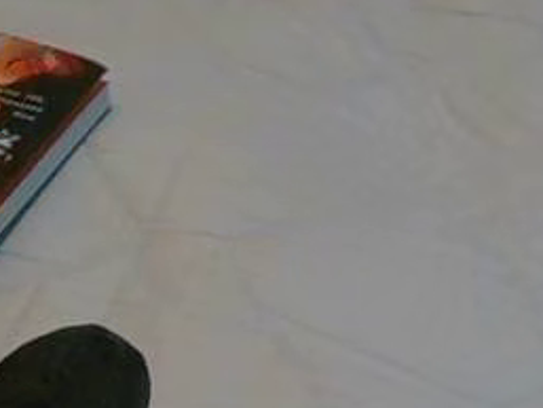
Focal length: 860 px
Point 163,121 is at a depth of 44 cm.
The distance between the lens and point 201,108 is 45 cm.
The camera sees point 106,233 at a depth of 38 cm.
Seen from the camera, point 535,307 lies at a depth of 37 cm.
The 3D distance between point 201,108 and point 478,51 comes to 19 cm.
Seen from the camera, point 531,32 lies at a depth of 56 cm.
